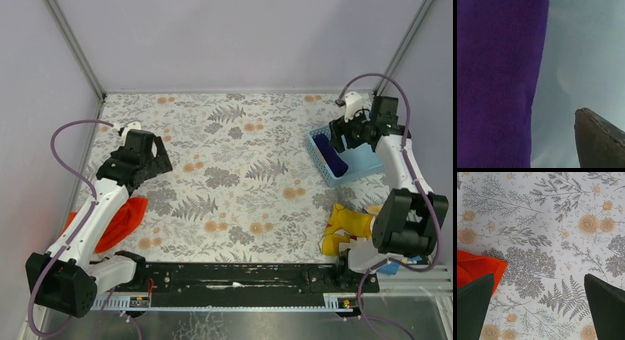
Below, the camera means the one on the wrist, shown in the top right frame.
1. What's the depth to the rolled purple towel at column 493, row 70? Give it in centimeters.
In camera coordinates, the rolled purple towel at column 493, row 70 has a depth of 22.6 cm.
2. What distance is pixel column 521, row 117 from the camera at? Give it in centimeters.
Judging by eye, pixel column 521, row 117 is 24.1 cm from the camera.
3. depth from camera for pixel column 510, row 109
Give it in centimeters.
The depth of pixel column 510, row 109 is 23.3 cm.
4. How far from pixel column 521, row 117 is pixel column 542, row 137? Give it in centimeters.
A straight line from pixel column 542, row 137 to pixel column 521, row 117 would be 7.0 cm long.
5. Say the depth of pixel column 517, row 93. Give it in centimeters.
In this image, the depth of pixel column 517, row 93 is roughly 23.6 cm.
6. So how far away from us is pixel column 459, row 42 in this picture? Give it in centimeters.
The z-distance from the camera to pixel column 459, row 42 is 22.6 cm.
